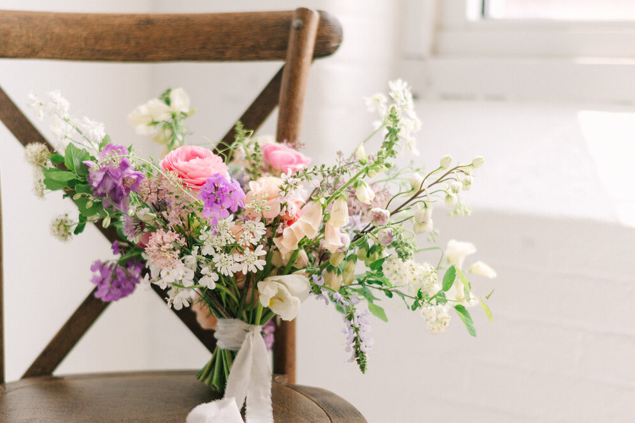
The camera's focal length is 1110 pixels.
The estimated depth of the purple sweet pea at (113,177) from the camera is 0.982 metres.
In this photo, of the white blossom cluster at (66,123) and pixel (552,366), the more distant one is pixel (552,366).
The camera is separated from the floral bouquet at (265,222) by 0.997 metres.
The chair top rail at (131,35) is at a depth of 1.214 metres.
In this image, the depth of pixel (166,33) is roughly 1.216 metres.
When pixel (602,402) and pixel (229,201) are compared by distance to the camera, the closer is pixel (229,201).
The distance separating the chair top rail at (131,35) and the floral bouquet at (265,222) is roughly 0.335 metres.
